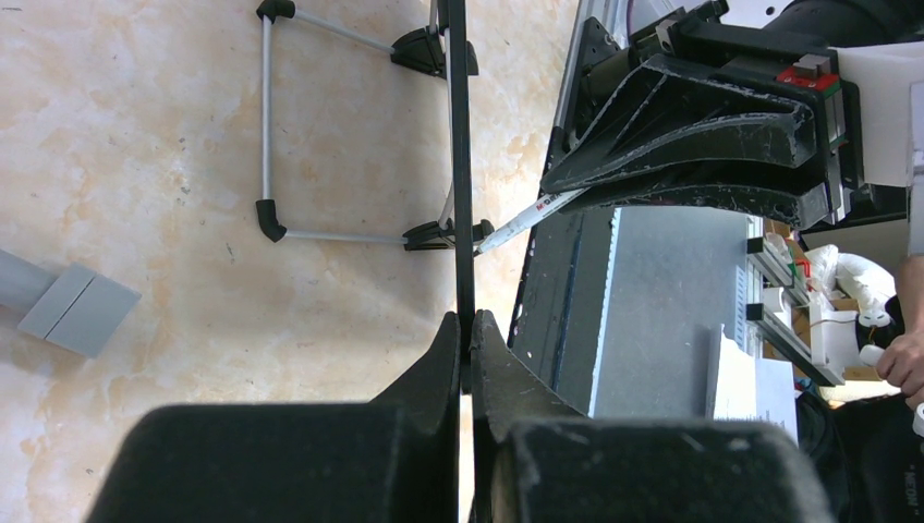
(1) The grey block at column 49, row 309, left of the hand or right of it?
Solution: left
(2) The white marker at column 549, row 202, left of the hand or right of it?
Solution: right
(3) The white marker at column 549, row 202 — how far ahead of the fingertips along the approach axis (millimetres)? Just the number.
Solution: 107
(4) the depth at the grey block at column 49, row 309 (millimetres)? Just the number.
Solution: 189
